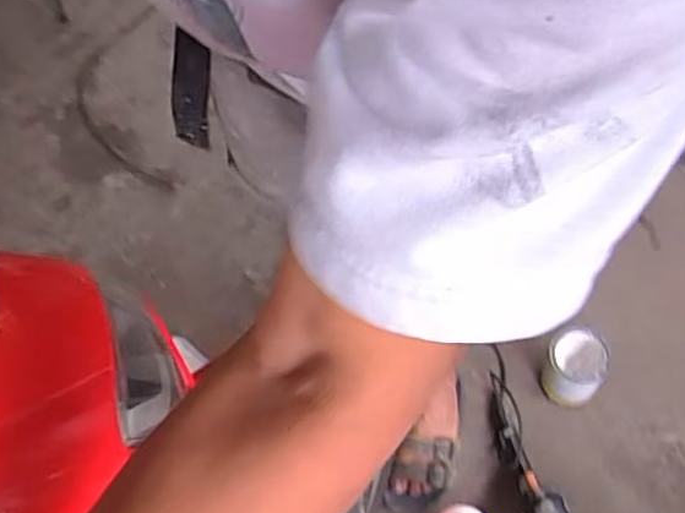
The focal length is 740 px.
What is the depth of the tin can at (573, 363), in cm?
129.0
